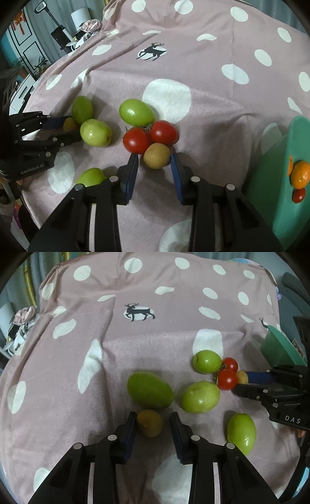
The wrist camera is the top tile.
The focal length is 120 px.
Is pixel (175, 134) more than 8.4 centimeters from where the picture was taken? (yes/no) Yes
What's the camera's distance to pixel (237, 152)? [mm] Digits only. 99
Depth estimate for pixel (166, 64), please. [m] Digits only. 0.214
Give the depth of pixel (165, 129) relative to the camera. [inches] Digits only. 5.0
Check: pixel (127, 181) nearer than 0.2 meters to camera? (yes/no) Yes
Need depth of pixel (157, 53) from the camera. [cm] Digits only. 24.1
